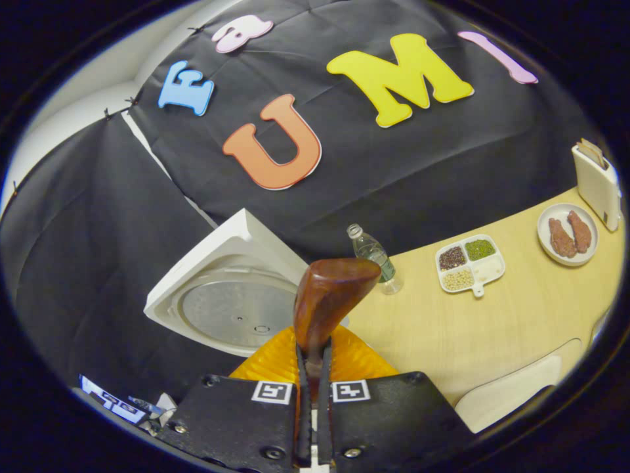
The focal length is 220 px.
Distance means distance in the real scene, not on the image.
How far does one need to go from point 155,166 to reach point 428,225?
1051 millimetres

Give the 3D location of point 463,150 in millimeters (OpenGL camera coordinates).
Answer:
(425, 278, -438)

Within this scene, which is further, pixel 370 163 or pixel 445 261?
pixel 370 163

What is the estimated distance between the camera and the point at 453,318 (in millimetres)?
332

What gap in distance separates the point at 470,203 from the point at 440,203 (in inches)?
4.21

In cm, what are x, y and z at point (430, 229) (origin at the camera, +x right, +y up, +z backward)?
(37.4, 2.7, -61.1)

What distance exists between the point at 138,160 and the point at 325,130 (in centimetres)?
79.6

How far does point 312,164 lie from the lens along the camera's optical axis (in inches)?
24.07

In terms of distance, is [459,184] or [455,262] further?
[459,184]

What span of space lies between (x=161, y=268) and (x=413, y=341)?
39.69 inches

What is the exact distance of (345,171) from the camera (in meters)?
0.59

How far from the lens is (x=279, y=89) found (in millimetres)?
490

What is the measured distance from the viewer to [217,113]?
1.745ft

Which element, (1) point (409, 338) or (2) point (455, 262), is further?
(2) point (455, 262)

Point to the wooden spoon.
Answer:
(327,301)

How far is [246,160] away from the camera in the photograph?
2.052 ft

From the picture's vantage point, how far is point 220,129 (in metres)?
0.56

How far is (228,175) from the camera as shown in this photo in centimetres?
65.1
